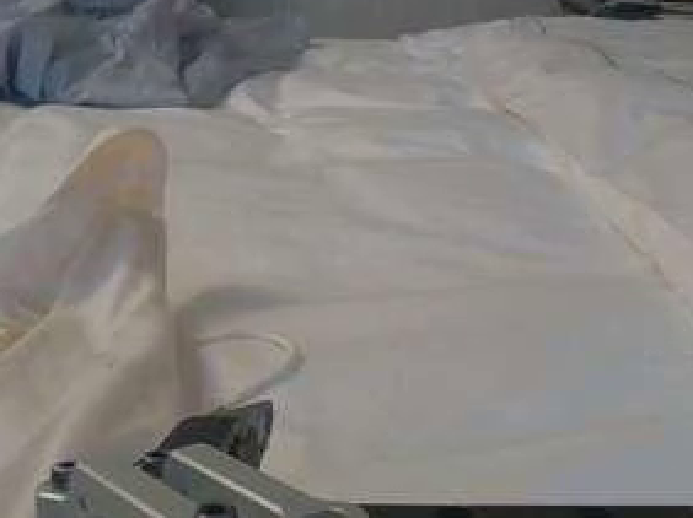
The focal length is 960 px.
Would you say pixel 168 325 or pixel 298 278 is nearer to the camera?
pixel 168 325

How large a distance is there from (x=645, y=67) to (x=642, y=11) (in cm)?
124.6

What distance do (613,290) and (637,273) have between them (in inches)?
1.50

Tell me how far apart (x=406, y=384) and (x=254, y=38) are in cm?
108.2

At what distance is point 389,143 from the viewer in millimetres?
948

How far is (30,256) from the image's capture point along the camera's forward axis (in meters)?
0.57

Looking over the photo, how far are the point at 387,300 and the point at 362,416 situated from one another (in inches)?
5.39

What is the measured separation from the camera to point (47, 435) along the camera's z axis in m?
0.43

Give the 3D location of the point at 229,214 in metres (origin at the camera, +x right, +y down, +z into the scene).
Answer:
(-0.090, -0.036, 0.772)

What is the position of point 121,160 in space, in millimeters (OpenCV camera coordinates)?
(-134, -60, 598)

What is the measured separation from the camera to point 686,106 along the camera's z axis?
0.92 m

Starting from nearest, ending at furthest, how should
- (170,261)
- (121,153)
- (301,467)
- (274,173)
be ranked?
(301,467) → (121,153) → (170,261) → (274,173)

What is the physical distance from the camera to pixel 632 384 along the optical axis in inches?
19.86

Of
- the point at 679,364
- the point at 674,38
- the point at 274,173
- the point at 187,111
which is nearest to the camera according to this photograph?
the point at 679,364

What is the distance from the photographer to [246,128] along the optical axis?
1.04 meters

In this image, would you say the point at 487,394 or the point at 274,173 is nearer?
the point at 487,394

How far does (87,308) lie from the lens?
1.830 ft

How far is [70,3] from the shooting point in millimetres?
1278

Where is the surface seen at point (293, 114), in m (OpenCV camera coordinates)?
(-0.060, -0.171, 1.134)

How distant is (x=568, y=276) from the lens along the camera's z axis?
64.2 cm

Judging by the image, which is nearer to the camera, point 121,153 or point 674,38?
point 121,153

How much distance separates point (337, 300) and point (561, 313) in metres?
0.14

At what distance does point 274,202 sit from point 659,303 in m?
0.34
